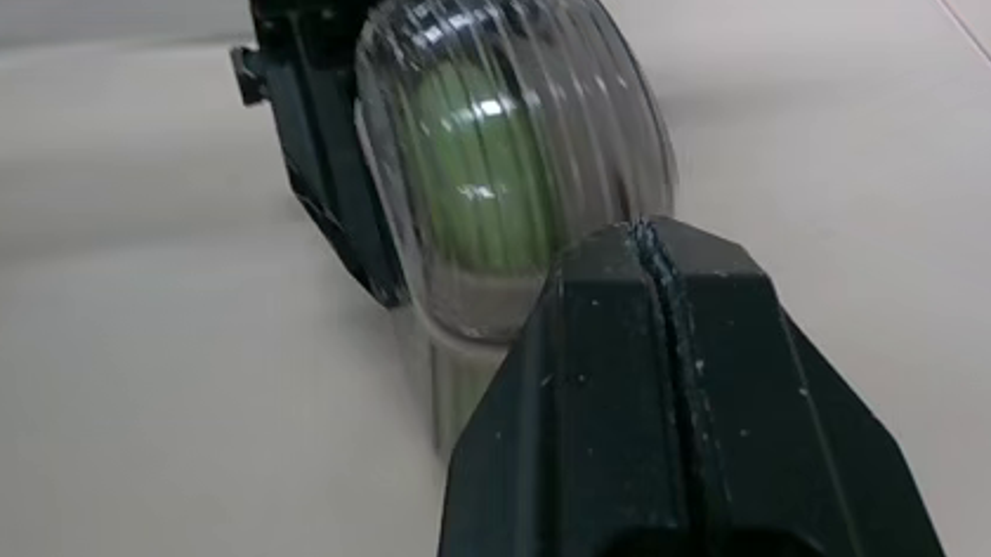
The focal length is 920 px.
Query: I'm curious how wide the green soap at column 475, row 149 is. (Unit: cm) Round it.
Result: 2 centimeters.
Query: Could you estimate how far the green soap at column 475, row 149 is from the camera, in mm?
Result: 133 millimeters.
